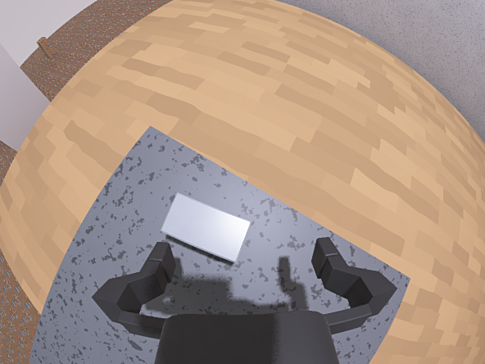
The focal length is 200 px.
What is the distance between the camera and the block at (x=206, y=227)?
1: 15 cm
2: 3 cm
3: 32 cm
4: 7 cm
Answer:
1
Answer this for the image: the surface at (x=65, y=271) closer to the camera than the surface at (x=449, y=188)?
1: No
2: Yes
Answer:
2
I need the actual distance from the block at (x=206, y=227) to the surface at (x=65, y=271), not the on-screen one.
1: 9 cm
2: 18 cm
Answer:
2
Which lies at a shorter distance from the camera: the surface at (x=225, y=34) or the surface at (x=205, y=230)?
1: the surface at (x=225, y=34)
2: the surface at (x=205, y=230)
Answer:
2
distance the surface at (x=205, y=230) and the surface at (x=225, y=34)
1: 31 cm
2: 6 cm
3: 18 cm
4: 10 cm
Answer:
1
From the camera, how far is the surface at (x=174, y=39)?
1: 13 cm
2: 57 cm
3: 119 cm
4: 27 cm
Answer:
4
Report the depth value at the surface at (x=462, y=121).
1: 7 cm
2: 14 cm
3: 28 cm
Answer:
3
Work out how far the surface at (x=449, y=188) is from the surface at (x=234, y=22).
1: 23 cm
2: 47 cm
Answer:
2
